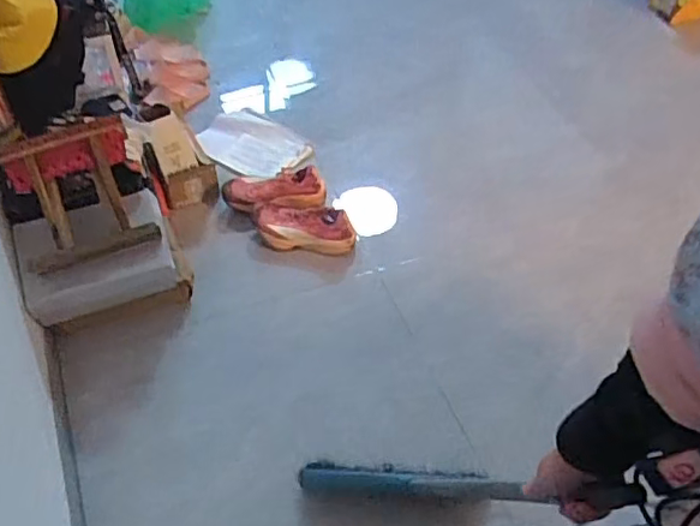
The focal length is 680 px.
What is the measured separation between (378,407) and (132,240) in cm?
61.5

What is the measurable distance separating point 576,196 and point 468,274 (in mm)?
456

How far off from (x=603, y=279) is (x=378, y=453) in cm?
74.9

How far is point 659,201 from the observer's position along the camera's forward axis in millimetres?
1894

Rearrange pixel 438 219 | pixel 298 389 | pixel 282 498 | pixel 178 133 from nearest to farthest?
pixel 282 498 → pixel 298 389 → pixel 178 133 → pixel 438 219

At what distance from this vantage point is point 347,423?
4.557 feet

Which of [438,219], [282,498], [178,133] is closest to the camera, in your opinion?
[282,498]

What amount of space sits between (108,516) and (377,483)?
0.508m

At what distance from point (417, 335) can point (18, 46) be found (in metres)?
1.045

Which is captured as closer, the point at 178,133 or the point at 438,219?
the point at 178,133

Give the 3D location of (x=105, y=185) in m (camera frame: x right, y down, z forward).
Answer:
(-0.527, -0.164, 1.432)

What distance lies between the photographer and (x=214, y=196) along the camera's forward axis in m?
1.801

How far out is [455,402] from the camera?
1.448m

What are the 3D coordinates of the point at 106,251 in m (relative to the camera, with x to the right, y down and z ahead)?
(-0.490, -0.022, 1.330)

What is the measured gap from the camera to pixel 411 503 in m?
1.336

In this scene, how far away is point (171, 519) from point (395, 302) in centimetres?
69.9

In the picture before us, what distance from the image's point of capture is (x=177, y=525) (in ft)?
4.071

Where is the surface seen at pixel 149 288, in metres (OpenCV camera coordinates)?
(-0.447, 0.059, 1.476)

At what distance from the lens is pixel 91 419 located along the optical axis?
1.327 m

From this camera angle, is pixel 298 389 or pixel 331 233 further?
pixel 331 233

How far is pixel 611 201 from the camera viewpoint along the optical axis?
1930 mm

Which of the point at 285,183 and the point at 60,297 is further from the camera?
the point at 285,183

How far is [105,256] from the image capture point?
133.8cm
